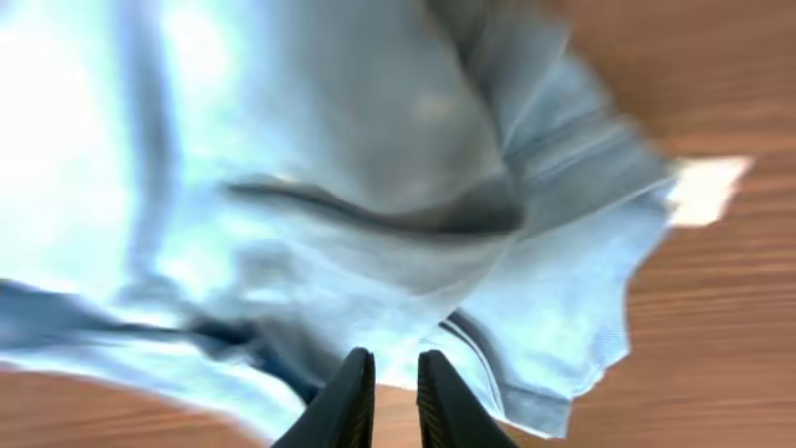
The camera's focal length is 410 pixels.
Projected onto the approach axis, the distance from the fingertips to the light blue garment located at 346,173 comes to 47 mm.
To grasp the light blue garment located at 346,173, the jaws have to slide left.
